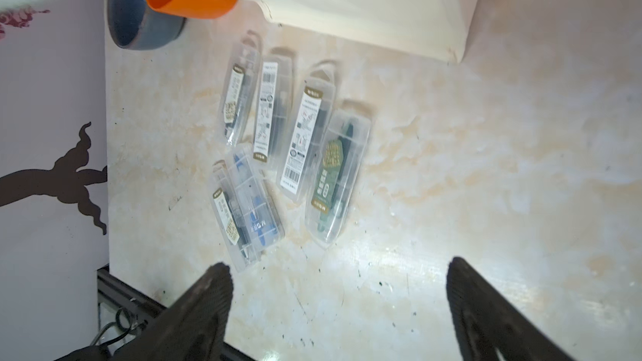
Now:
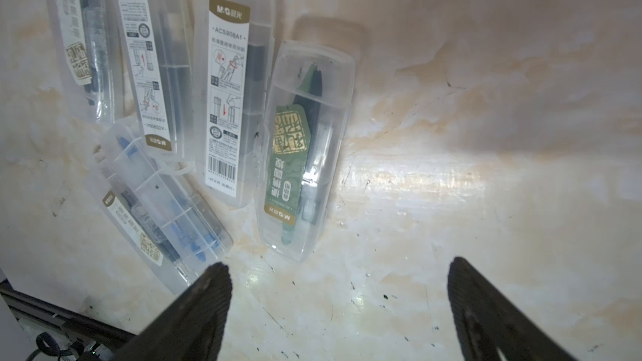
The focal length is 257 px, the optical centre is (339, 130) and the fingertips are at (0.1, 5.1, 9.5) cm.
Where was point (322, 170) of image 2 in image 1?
[347, 180]
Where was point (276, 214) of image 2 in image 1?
[317, 206]
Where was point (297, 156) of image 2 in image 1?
[335, 169]
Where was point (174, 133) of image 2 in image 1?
[270, 152]
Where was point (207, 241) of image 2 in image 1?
[270, 227]
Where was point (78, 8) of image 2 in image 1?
[239, 85]
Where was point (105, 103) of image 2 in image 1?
[234, 134]
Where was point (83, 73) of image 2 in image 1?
[230, 116]
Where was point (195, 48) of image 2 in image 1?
[292, 108]
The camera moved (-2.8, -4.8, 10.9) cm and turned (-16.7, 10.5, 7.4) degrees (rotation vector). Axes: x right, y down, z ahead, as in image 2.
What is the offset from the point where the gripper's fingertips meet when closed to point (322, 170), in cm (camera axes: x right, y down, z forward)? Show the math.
Match in image 1: (347, 180)
Lens distortion: small
Without the rotation = (347, 180) rotated by (16.7, -10.5, -7.4) degrees = (301, 106)
Shift in y = 106 - 170 = -64 px
Pixels from centre = 106 - 130 = -24 px
Depth = (focal length * move down - pixels from centre * move ahead) / shift = (257 * (-4.8) - (-24) * 10.9) / (-64) = (-1233.6 - (-261.6)) / (-64) = -972 / (-64) = 15.2 cm
Right of the camera: about -1.0 cm
Down from the camera: about 2.2 cm
From the fingertips = (right, down, depth) - fingertips = (-1.0, 2.2, 15.2) - (0.1, 5.1, 9.5) = (-1.1, -2.9, 5.7) cm
Between the fingers? no
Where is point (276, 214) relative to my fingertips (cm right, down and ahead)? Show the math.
Match in image 1: (317, 206)
Lens distortion: small
Without the rotation = (317, 206) rotated by (16.7, -10.5, -7.4) degrees = (275, 135)
Shift in y = 135 - 214 = -79 px
Pixels from centre = 135 - 130 = 5 px
Depth = (focal length * move down - pixels from centre * move ahead) / shift = (257 * (-4.8) - 5 * 10.9) / (-79) = (-1233.6 - 54.5) / (-79) = -1288.1 / (-79) = 16.3 cm
Right of the camera: about -4.0 cm
Down from the camera: about 4.9 cm
From the fingertips = (right, down, depth) - fingertips = (-4.0, 4.9, 16.3) - (0.1, 5.1, 9.5) = (-4.1, -0.2, 6.8) cm
Between the fingers? no
